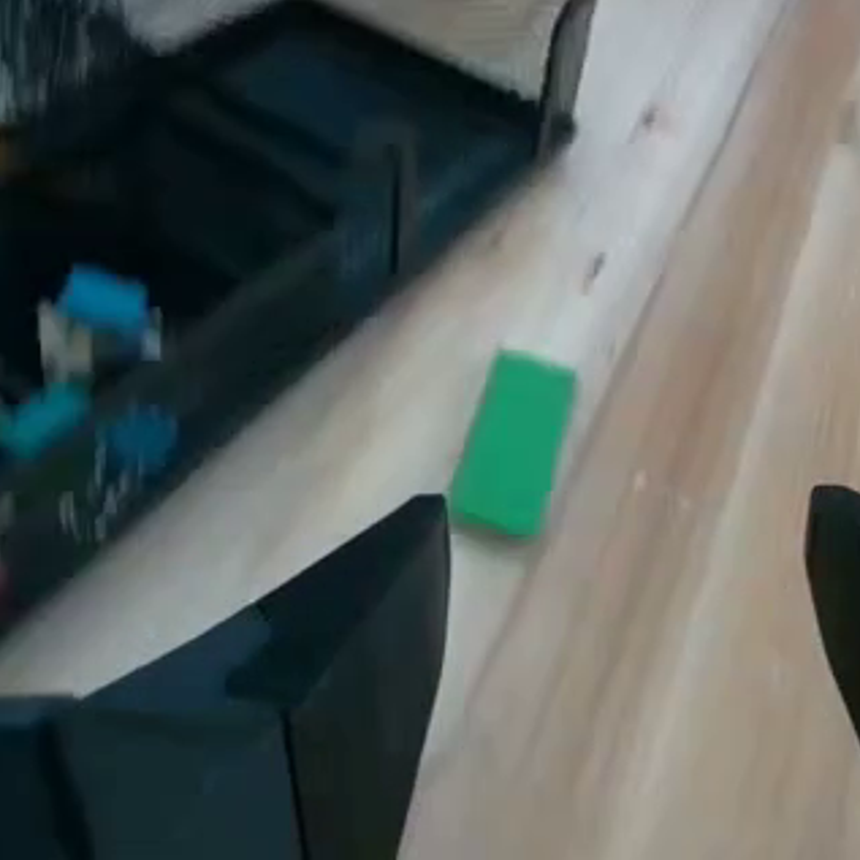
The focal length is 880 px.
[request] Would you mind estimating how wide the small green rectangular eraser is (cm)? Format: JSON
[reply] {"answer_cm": 1.9}
